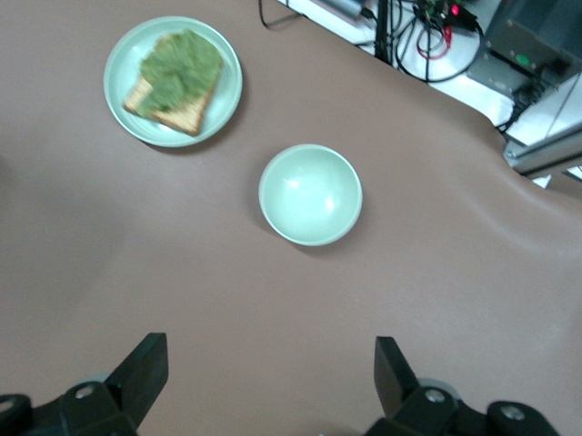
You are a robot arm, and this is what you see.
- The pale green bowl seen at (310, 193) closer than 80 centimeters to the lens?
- Yep.
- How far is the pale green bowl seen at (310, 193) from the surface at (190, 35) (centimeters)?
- My estimate is 29.0 centimeters.
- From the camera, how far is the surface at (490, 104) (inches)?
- Around 21.3 inches.
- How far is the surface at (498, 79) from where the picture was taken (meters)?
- The depth is 0.517 meters.
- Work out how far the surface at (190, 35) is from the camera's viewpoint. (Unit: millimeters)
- 512 millimeters from the camera.
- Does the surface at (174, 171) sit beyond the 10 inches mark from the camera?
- Yep.
